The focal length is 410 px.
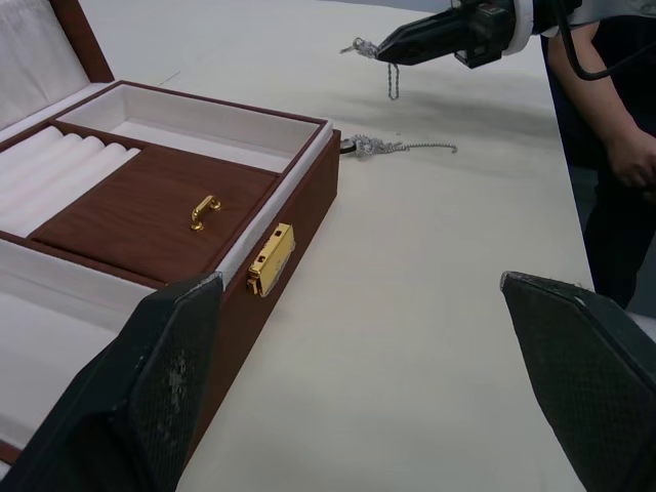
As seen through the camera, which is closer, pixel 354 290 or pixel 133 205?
pixel 133 205

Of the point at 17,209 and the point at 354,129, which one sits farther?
the point at 354,129

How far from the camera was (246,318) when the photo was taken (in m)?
0.182

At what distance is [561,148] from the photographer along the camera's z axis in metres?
0.353

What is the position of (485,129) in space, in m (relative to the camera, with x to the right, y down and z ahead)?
(0.146, -0.107, 0.371)

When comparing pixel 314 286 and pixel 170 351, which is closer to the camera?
pixel 170 351

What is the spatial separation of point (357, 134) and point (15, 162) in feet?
0.740

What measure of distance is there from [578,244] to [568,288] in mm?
217

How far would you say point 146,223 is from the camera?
173mm

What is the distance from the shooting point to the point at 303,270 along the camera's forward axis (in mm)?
238

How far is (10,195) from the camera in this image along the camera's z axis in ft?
0.627

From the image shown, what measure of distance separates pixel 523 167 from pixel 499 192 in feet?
0.153

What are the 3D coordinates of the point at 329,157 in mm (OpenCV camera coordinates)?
(1, -55, 252)

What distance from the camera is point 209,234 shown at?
0.171 m

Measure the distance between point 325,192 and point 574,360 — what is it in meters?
0.201

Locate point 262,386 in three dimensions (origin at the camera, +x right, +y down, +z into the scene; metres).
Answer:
(-0.030, 0.065, 0.184)

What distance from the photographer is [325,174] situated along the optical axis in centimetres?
25.1

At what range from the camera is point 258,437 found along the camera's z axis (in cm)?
16.8

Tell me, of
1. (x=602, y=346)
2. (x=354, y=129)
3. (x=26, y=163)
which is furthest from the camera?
(x=354, y=129)

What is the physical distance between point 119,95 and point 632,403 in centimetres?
32.1

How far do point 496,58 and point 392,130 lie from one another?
10.1 cm

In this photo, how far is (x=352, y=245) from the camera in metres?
0.255

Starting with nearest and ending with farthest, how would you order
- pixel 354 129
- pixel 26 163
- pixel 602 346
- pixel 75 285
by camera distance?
1. pixel 602 346
2. pixel 75 285
3. pixel 26 163
4. pixel 354 129
